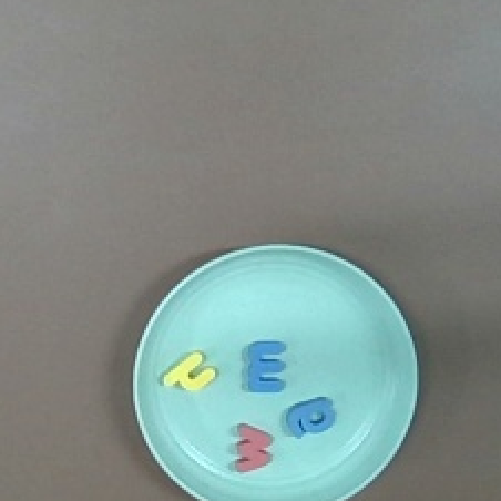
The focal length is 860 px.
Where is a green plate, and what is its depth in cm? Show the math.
Location: (342, 364)
Edges: (134, 381), (417, 381)
Size in the image = 417 - 134 = 283 px
True size ≈ 19.9 cm
Depth = focal length * true size / size in the image = 860 * 19.9 / 283 = 60.5 cm
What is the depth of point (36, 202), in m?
0.611
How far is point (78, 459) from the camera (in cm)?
63.9
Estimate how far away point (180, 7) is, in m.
0.590
